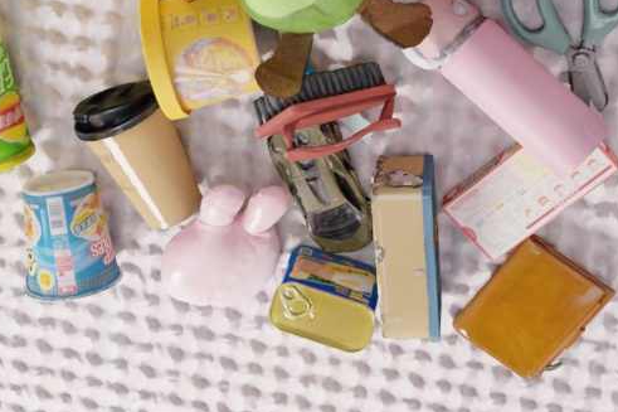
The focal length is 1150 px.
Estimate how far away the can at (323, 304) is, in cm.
113.5
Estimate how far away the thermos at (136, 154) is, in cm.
110.4
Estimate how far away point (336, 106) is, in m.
1.002
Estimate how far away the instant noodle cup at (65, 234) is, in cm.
114.7
